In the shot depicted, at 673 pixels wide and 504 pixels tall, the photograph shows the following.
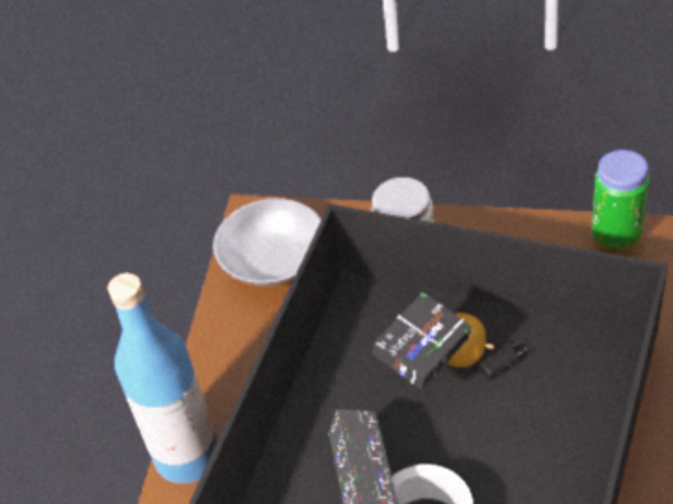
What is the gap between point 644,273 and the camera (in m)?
1.396

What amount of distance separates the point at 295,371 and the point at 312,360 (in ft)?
0.096

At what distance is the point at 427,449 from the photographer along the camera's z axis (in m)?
1.392

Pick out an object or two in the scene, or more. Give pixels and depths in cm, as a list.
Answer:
- box (368,488): 125.6 cm
- bowl (266,241): 162.7 cm
- jar (620,199): 148.8 cm

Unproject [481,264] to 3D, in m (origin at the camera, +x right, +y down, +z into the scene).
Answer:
(0.171, 0.014, 1.478)

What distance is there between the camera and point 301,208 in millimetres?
1613

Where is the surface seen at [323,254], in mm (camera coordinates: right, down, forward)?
(-15, 3, 1495)

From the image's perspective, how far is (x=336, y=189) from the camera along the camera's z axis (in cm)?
280.1

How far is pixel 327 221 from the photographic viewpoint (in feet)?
4.875

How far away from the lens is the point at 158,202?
2.833 meters

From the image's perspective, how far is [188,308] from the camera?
8.584 ft

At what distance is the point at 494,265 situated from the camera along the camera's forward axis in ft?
4.832
